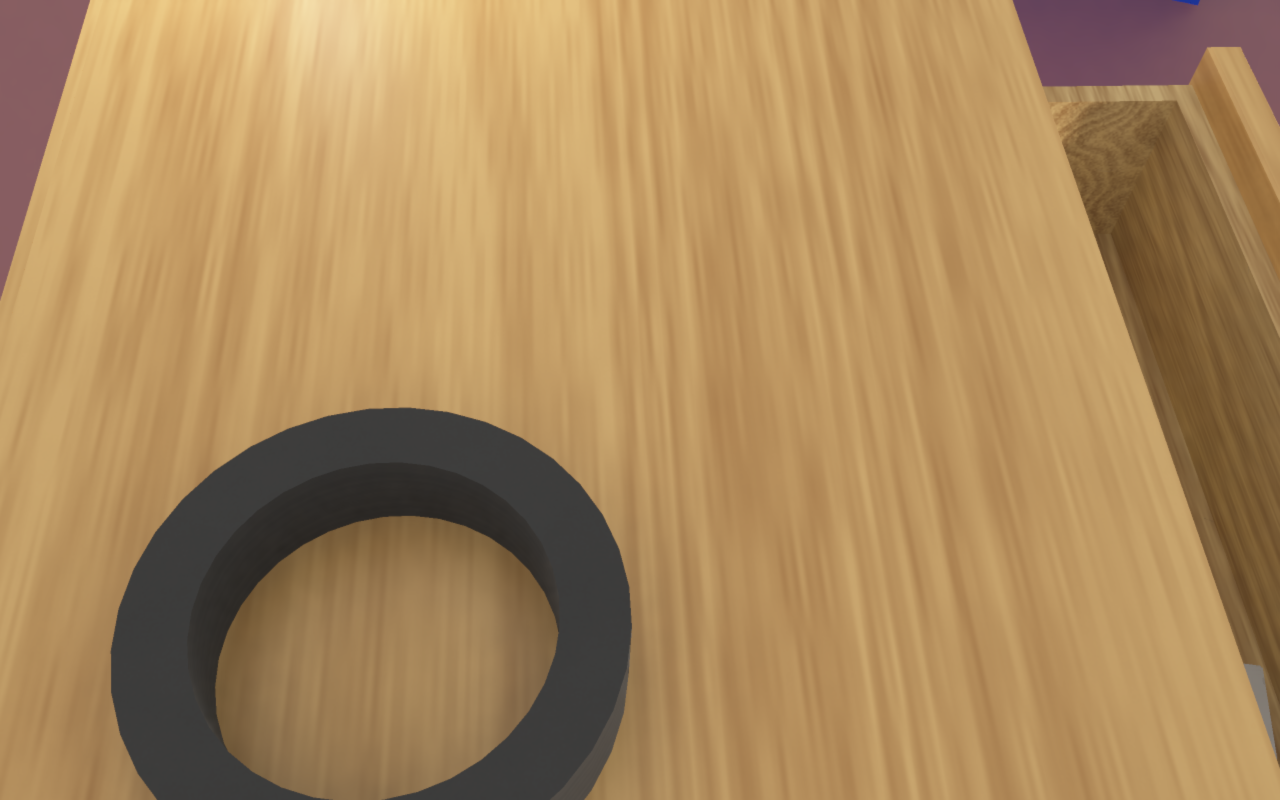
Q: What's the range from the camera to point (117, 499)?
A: 12.0 in
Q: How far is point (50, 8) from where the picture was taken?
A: 80.7 in
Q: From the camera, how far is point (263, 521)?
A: 11.1 in
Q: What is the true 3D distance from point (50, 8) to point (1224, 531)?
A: 82.6 in
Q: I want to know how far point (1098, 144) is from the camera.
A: 18.3 in
